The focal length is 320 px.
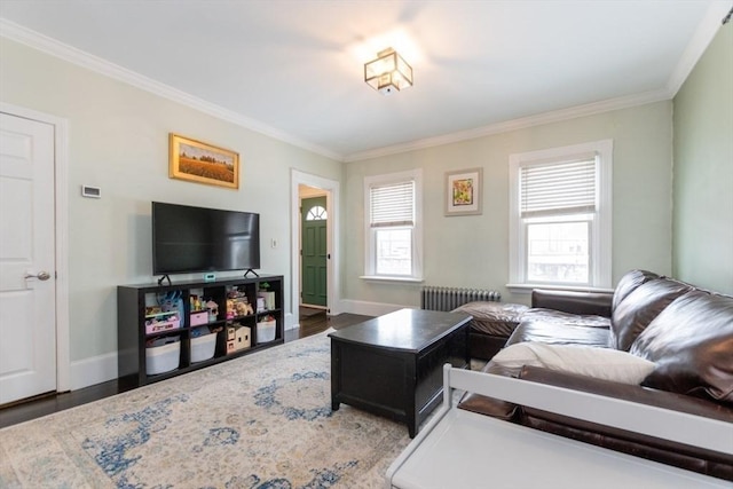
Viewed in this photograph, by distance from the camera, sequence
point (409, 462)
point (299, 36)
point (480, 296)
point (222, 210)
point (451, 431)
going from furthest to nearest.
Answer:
point (480, 296) > point (222, 210) > point (299, 36) > point (451, 431) > point (409, 462)

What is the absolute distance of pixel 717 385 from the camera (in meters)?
0.93

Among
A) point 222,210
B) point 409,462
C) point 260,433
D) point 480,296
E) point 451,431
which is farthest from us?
point 480,296

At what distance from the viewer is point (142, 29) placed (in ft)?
7.50

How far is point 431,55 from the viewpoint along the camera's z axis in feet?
8.48

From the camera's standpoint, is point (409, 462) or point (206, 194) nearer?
point (409, 462)

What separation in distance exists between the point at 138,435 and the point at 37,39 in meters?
2.89

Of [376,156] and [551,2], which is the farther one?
[376,156]

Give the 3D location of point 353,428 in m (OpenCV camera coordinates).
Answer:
(-0.08, 1.13, 1.95)

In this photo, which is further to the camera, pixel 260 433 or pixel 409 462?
pixel 260 433

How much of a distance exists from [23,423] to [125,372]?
704 mm

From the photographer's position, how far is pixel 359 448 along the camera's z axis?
69.5 inches

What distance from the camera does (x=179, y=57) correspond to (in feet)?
8.61

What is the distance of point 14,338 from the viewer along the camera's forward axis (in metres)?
2.31

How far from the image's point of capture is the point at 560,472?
0.80 meters

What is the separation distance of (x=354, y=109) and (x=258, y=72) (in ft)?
3.71

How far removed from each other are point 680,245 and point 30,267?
5480 millimetres

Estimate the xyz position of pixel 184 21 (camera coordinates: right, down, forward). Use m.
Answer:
(-1.26, -1.55, 2.21)

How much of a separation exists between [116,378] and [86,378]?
0.70 ft

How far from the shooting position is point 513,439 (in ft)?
3.10

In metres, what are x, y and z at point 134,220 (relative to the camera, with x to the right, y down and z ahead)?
(-2.13, -0.22, 2.92)

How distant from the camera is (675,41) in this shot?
7.98 feet

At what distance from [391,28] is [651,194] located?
311 centimetres
